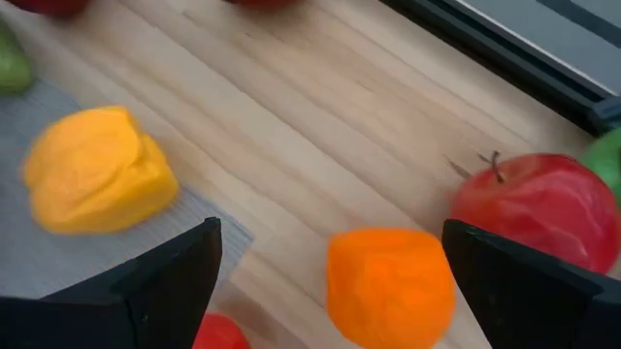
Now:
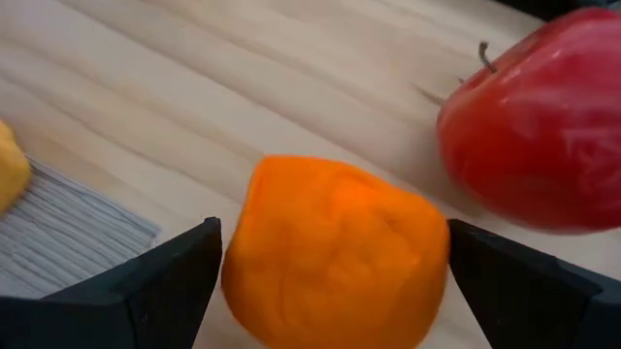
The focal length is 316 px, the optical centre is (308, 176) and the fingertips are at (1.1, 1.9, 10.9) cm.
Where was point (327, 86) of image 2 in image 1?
[379, 148]
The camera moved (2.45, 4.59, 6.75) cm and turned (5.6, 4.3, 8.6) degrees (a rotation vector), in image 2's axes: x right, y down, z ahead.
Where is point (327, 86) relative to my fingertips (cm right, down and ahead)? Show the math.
Same point in image 1: (379, 148)
Lens distortion: small
Without the rotation = (379, 148) rotated by (-5.6, -4.3, -8.6) degrees = (352, 171)
Shift in y = 171 − 86 = 85 px
Pixels from centre = 171 − 176 = -5 px
Depth = (focal length × move down − pixels from centre × move ahead) ÷ shift = (316 × 4.59 − (-5) × 6.75) ÷ 85 = (1450.44 − (-33.75)) ÷ 85 = 1484.19 ÷ 85 = 17.5 cm
Right of the camera = (x − centre x) × depth ÷ focal length = (327 − 308) × 17.5 ÷ 316 = 1.1 cm
Down from the camera = (y − centre y) × depth ÷ focal length = (86 − 176) × 17.5 ÷ 316 = -5.0 cm
From the fingertips = (right, down, depth) − fingertips = (1.1, -5.0, 17.5) − (1.1, 1.9, 10.9) = (0.0, -6.9, 6.6) cm
Between the fingers? no
